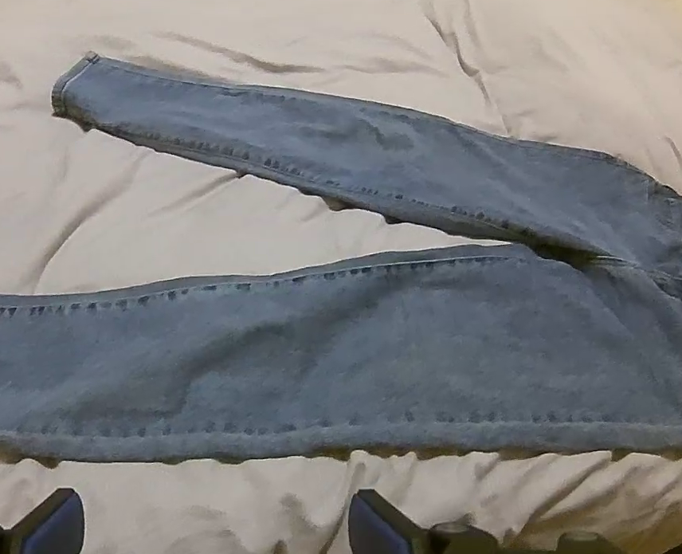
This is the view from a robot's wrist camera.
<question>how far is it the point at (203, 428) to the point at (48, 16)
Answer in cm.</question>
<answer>About 80.5 cm.</answer>
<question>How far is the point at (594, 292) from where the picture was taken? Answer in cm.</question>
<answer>About 65.2 cm.</answer>
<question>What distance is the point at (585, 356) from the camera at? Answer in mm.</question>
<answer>About 581 mm.</answer>
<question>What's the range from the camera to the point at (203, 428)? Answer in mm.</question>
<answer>About 462 mm.</answer>
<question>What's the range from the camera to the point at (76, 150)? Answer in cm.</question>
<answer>About 66.6 cm.</answer>
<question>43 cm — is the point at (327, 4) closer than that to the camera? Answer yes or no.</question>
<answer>No.</answer>
